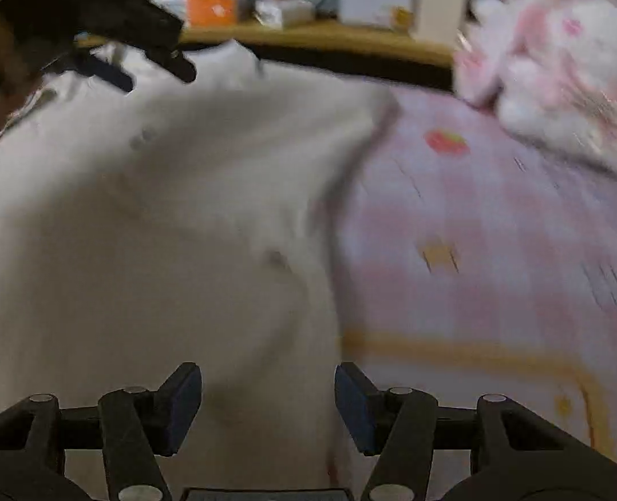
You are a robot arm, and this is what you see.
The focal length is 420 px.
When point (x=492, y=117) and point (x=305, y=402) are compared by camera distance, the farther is point (x=492, y=117).
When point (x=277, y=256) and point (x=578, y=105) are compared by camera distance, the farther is point (x=578, y=105).
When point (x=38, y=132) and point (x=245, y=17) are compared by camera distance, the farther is point (x=245, y=17).
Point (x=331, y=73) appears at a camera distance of 448 millimetres.
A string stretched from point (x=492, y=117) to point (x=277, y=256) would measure 279 millimetres.
